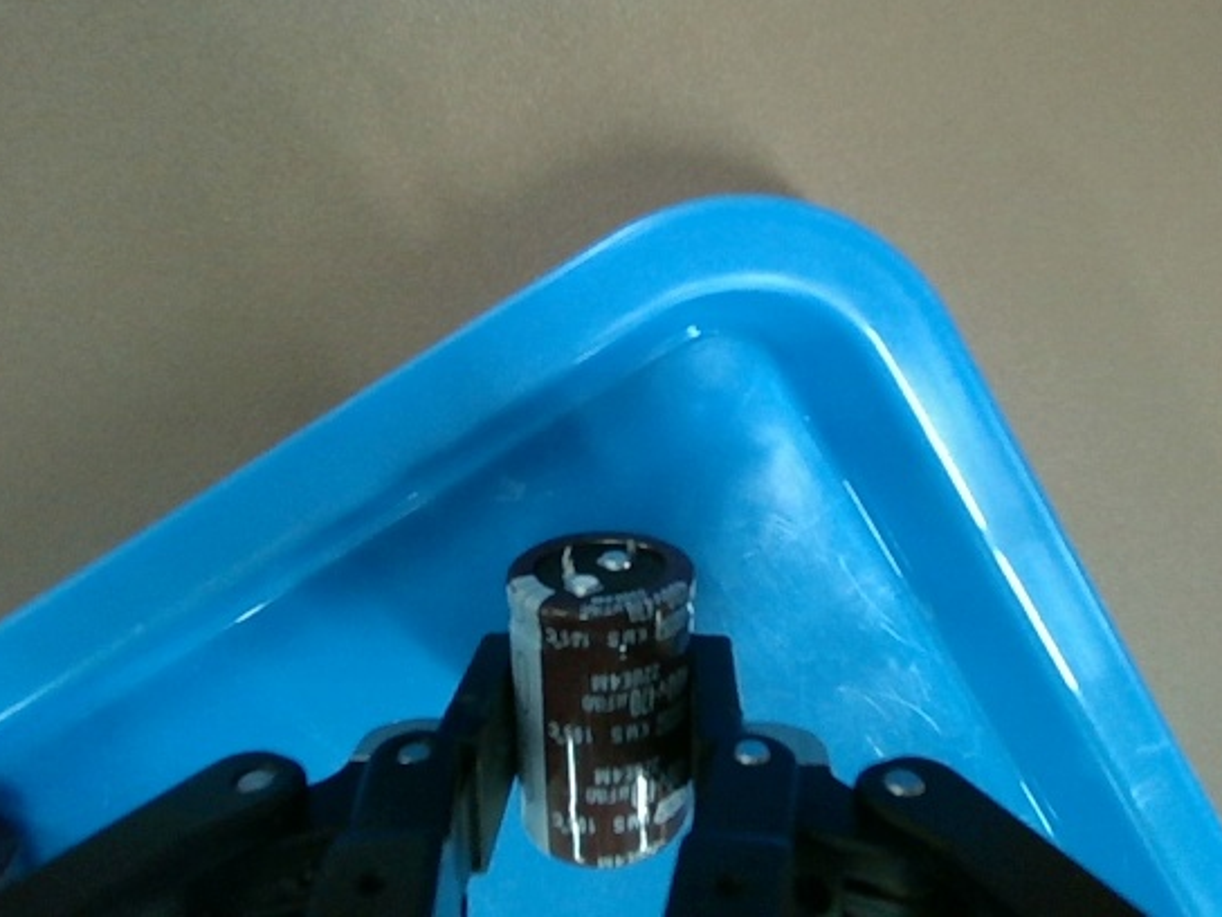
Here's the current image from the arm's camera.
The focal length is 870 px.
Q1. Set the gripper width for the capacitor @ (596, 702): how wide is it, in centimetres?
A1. 2.8 centimetres

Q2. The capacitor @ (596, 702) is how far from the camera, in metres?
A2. 0.131 metres

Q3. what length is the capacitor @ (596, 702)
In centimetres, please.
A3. 5.2 centimetres

